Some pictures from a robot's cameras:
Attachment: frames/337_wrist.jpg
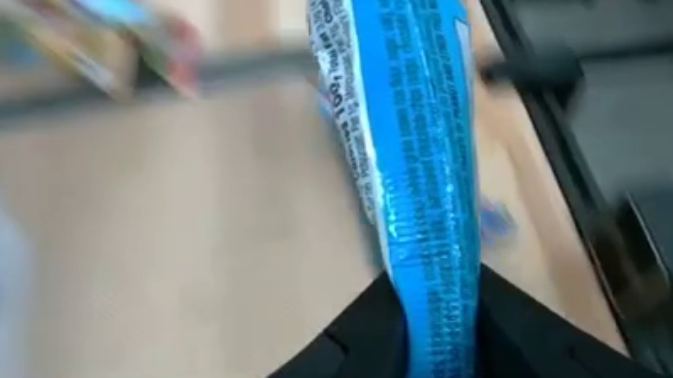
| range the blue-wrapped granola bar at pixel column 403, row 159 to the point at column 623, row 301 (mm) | 209 |
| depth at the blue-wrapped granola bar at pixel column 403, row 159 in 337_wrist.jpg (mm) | 88 |
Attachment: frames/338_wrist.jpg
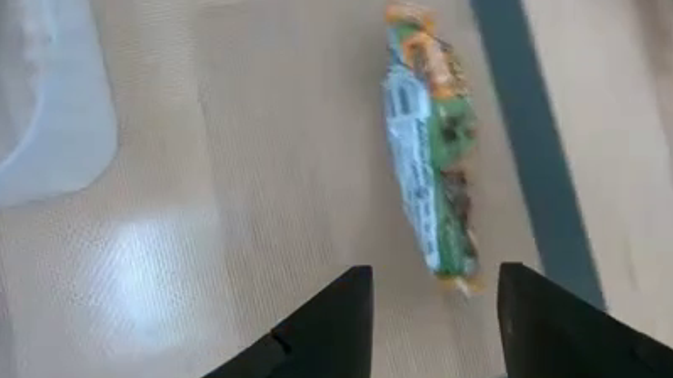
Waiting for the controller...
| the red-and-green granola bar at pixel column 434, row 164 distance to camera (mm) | 230 |
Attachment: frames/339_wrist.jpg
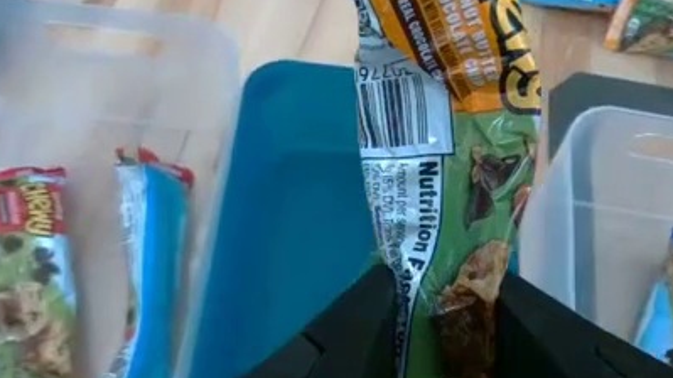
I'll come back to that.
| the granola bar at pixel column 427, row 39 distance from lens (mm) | 91 |
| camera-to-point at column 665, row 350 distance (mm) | 252 |
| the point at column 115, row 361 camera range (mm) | 257 |
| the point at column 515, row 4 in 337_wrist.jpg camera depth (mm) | 375 |
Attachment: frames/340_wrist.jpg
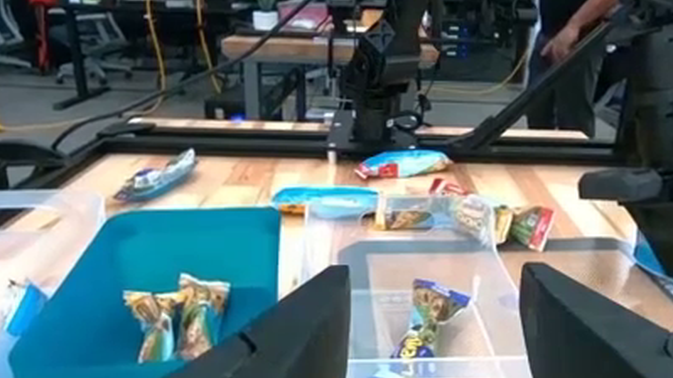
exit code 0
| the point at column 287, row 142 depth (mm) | 796 |
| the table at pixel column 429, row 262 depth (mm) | 494 |
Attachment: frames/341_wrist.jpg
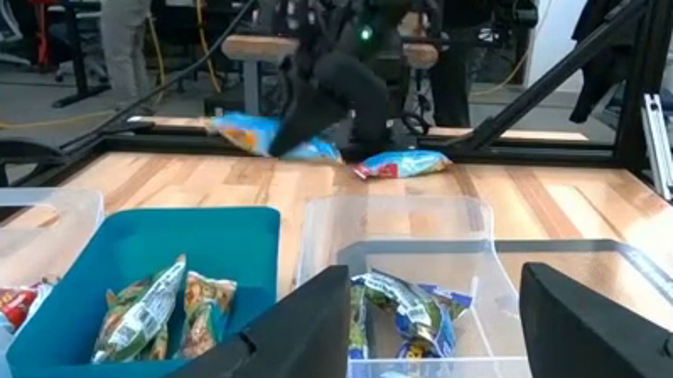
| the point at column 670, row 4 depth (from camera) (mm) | 651 |
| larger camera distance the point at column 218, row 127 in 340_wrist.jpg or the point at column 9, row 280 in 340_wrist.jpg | point at column 218, row 127 in 340_wrist.jpg |
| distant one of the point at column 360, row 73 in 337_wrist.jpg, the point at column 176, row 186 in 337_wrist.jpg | point at column 176, row 186 in 337_wrist.jpg |
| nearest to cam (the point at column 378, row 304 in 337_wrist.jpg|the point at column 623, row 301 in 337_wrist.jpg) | point at column 378, row 304 in 337_wrist.jpg |
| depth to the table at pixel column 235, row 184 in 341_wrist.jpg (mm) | 674 |
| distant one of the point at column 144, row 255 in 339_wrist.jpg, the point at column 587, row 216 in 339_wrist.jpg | point at column 587, row 216 in 339_wrist.jpg |
